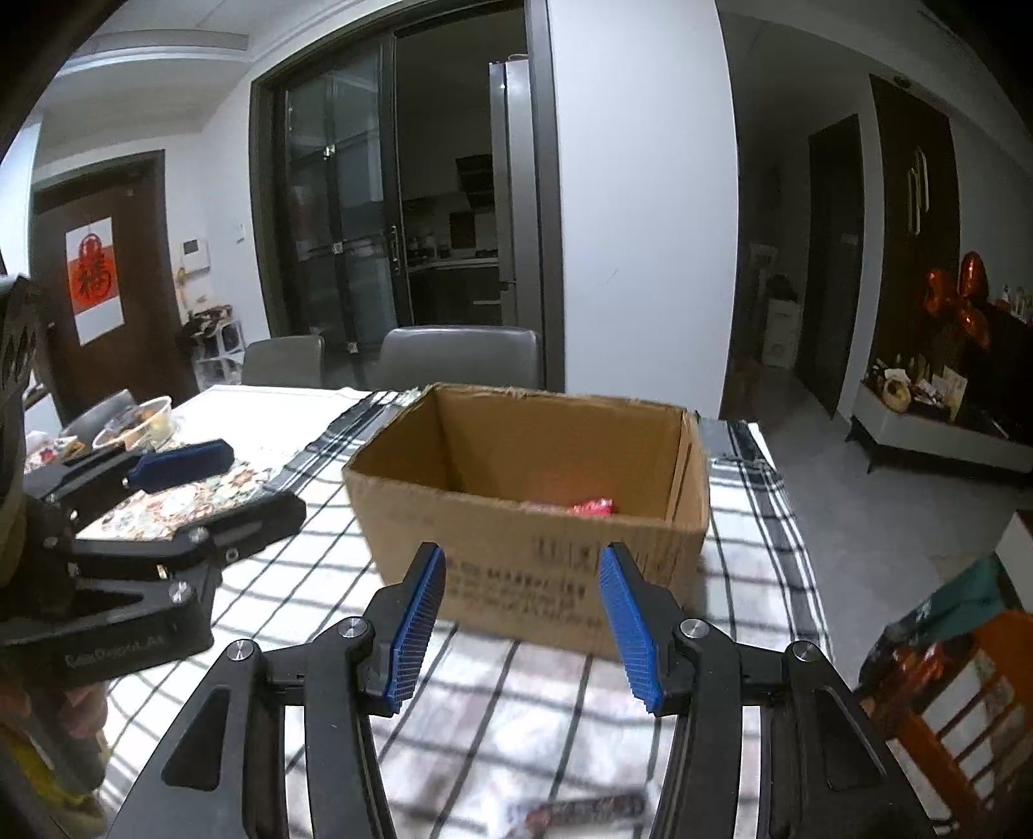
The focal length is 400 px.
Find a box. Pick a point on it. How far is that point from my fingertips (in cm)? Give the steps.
Where the fingertips would meet: at (525, 554), depth: about 12.9 cm
Box: at (464, 473), depth: about 40.9 cm
Forward = object depth - fingertip depth = 40.9 - 12.9 = 28.0 cm
Right of the fingertips: about -6.1 cm
Down from the fingertips: about -0.7 cm
Straight-line distance = sqrt(forward^2 + right^2 + down^2) = sqrt(28.0^2 + (-6.1)^2 + (-0.7)^2) = 28.7 cm
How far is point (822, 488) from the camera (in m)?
1.501
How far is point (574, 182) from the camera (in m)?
1.102
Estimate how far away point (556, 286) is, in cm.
131.3
